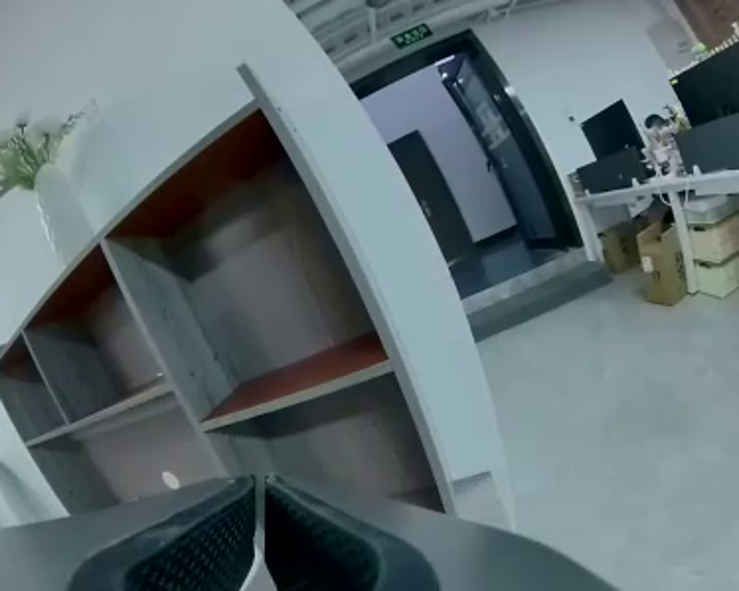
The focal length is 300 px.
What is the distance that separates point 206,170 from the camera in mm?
297

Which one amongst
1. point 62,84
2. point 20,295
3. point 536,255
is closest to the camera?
point 62,84

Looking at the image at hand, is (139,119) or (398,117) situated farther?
(398,117)

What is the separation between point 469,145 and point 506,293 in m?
1.76

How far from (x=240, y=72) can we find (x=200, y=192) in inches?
6.18

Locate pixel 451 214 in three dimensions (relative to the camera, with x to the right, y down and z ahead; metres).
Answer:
(0.972, -0.937, 3.631)

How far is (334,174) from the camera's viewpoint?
0.39 metres

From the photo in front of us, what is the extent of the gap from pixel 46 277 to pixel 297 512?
775mm

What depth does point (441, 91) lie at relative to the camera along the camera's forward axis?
3375 millimetres

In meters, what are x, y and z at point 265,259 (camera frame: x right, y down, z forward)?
(-0.141, -0.053, 0.401)

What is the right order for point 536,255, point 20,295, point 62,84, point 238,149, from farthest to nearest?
point 536,255, point 20,295, point 62,84, point 238,149

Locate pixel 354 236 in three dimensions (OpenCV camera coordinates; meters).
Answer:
(-0.017, -0.077, 0.395)

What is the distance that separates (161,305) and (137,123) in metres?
0.33

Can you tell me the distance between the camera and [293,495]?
0.08 meters

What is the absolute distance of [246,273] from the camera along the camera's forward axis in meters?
0.40

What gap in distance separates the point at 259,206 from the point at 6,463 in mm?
1671

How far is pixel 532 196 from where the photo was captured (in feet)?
10.56

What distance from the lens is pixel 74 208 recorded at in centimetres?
31.5

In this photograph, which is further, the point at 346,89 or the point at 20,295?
the point at 20,295

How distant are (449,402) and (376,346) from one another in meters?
0.17

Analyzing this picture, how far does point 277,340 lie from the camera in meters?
0.42

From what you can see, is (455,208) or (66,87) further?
(455,208)

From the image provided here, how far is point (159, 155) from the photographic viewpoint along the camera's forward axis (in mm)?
381
